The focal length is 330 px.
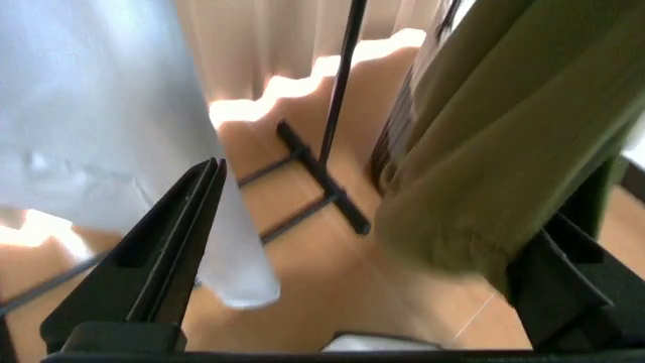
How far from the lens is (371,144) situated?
970 millimetres

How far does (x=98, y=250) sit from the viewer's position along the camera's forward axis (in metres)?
0.683

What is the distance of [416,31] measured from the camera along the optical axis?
1119 millimetres
